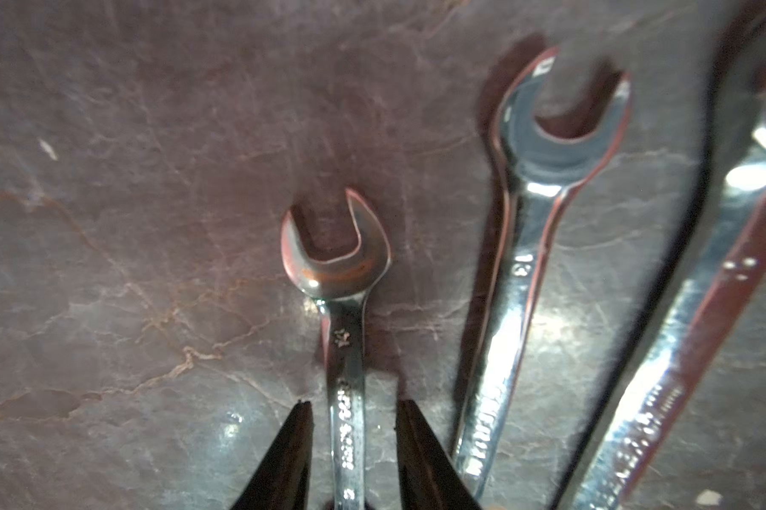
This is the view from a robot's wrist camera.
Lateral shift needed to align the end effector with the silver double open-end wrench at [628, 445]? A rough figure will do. Right 8cm
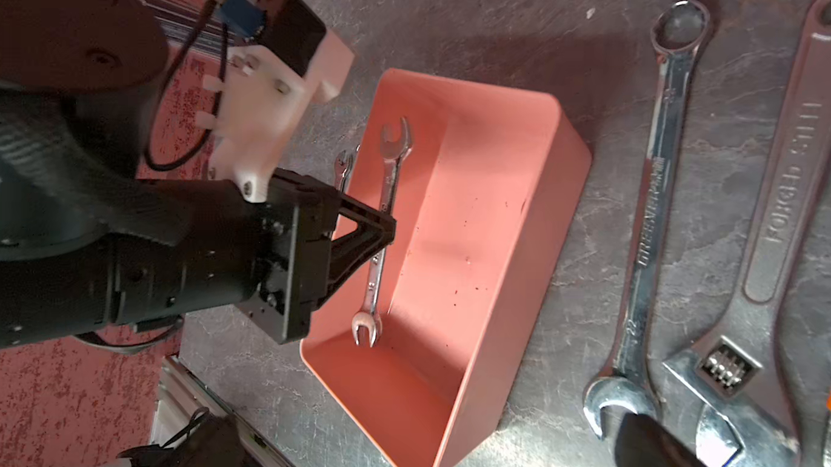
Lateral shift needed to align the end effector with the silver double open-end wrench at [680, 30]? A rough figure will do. Right 16cm
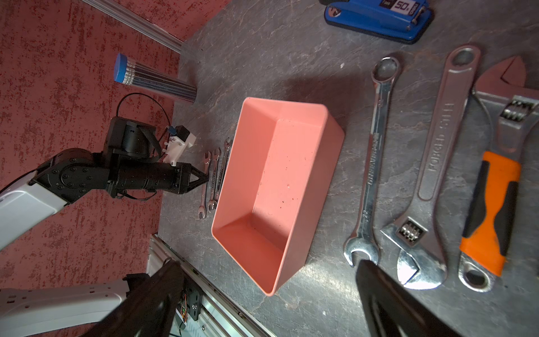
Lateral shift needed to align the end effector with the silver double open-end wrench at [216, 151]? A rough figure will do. Left 14cm
